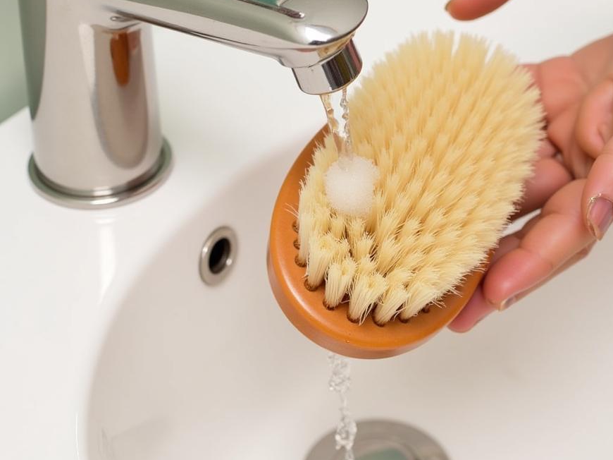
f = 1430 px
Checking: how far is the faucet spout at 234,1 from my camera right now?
About 17.8 inches

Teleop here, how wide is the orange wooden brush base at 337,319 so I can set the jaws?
About 2.5 inches

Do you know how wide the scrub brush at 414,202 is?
About 2.9 inches

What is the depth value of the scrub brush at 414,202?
About 19.5 inches

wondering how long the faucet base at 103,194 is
About 1.9 inches

